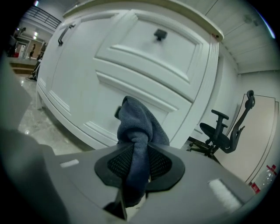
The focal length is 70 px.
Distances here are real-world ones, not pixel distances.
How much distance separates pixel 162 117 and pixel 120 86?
0.399 ft

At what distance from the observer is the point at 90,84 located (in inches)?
5.53

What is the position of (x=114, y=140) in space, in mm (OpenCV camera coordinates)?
(-77, 82, 165)

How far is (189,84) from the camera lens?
0.14m

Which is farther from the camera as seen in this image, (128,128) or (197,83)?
(197,83)

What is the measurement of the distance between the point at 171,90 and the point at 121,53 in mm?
149

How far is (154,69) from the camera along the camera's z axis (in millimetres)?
132

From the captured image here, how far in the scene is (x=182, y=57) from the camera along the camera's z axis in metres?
0.12

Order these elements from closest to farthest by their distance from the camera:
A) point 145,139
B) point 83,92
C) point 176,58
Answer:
point 145,139 < point 176,58 < point 83,92

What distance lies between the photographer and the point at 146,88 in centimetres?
14.1

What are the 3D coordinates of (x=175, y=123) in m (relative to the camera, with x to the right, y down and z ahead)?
(0.085, 0.033, 0.155)

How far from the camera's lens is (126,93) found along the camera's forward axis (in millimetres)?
144

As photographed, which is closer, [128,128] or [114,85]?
[128,128]

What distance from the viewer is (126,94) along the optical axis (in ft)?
0.47

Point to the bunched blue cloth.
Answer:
[137, 127]

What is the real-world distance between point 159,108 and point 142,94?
0.163 ft

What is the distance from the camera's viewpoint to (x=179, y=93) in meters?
0.14

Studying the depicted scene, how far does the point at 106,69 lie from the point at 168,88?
154 millimetres
